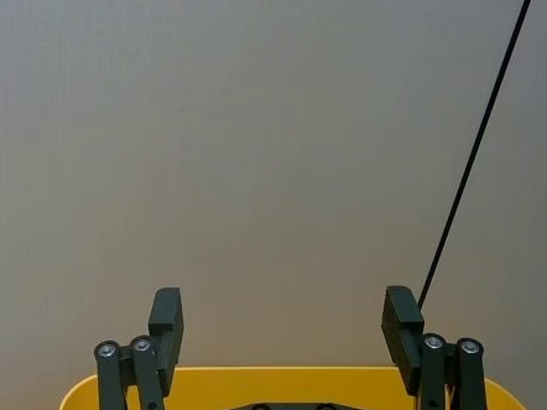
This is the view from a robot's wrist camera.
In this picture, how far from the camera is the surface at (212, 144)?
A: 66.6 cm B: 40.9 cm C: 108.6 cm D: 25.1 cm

D

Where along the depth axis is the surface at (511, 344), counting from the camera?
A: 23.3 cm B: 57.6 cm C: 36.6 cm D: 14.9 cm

C

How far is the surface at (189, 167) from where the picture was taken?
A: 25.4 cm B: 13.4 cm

A

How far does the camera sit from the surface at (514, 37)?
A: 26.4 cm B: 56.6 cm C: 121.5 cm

A

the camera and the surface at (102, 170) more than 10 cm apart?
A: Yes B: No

A

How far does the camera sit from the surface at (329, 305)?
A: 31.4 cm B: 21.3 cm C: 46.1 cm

A

